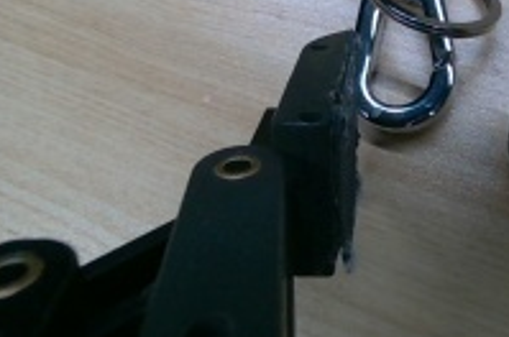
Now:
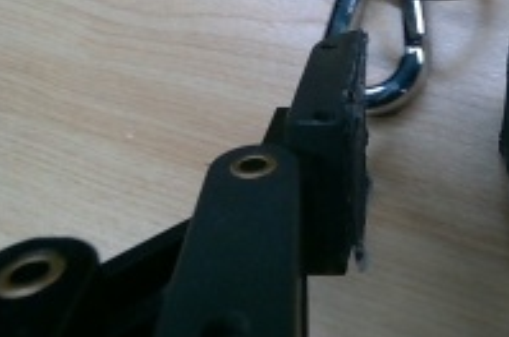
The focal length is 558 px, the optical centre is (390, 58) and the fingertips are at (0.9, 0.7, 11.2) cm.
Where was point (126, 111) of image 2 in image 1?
[202, 74]
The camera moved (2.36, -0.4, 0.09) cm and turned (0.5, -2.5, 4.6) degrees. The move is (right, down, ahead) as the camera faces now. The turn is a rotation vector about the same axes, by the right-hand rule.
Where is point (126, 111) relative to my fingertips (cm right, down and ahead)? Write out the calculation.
In image 1: (202, 74)
Lens distortion: small
Corrected for the turn = (202, 74) rotated by (-0.5, 2.5, -4.6) degrees = (231, 92)
Shift in x = 231 - 126 = 105 px
Pixels from centre = 231 - 390 = -159 px
Depth = (focal length × move right - pixels from centre × move ahead) / shift = (558 × 2.36 - (-159) × 0.09) / 105 = (1316.88 - (-14.31)) / 105 = 1331.19 / 105 = 12.7 cm
Right of the camera = (x - centre x) × depth / focal length = (126 - 390) × 12.7 / 558 = -6.0 cm
Down from the camera = (y - centre y) × depth / focal length = (111 - 58) × 12.7 / 558 = 1.2 cm
Offset = (right, down, depth) - fingertips = (-6.0, 1.2, 12.7) - (0.9, 0.7, 11.2) = (-6.9, 0.5, 1.5) cm
Would the fingertips close on that exact spot? no
